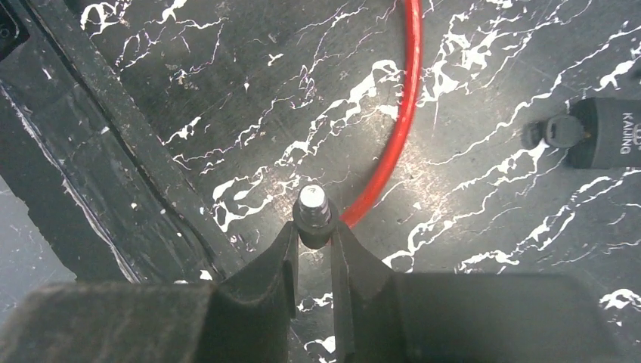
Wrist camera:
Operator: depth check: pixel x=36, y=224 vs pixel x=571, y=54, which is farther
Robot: pixel x=36, y=224
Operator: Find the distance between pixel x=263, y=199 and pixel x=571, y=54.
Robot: 29.4 cm
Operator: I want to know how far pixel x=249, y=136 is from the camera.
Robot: 30.0 cm
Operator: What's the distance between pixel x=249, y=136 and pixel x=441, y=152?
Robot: 17.3 cm
